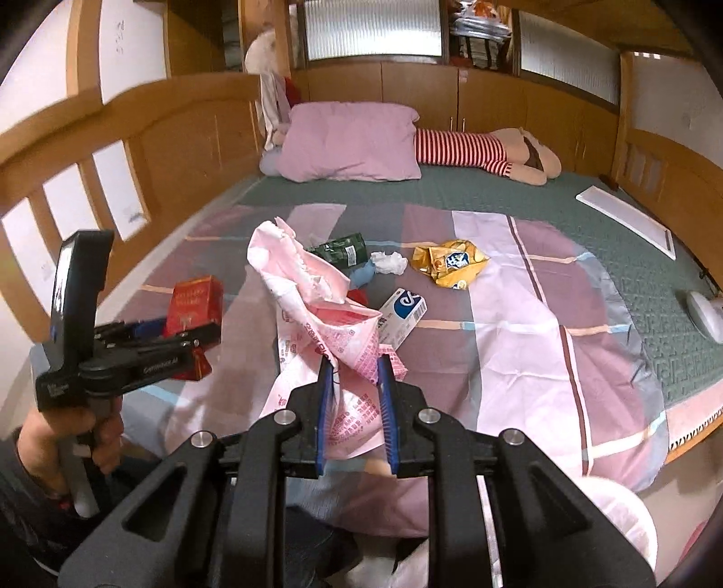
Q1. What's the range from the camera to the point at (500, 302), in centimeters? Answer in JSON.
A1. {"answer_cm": 39.8}

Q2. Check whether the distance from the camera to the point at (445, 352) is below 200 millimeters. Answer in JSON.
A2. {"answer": false}

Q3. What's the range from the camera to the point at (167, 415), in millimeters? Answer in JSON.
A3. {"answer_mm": 272}

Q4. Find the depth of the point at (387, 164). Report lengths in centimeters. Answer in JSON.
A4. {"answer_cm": 84.5}

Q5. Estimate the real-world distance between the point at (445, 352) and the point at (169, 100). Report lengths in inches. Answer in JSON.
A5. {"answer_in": 33.7}

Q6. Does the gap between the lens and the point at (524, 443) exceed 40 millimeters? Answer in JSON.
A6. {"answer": true}

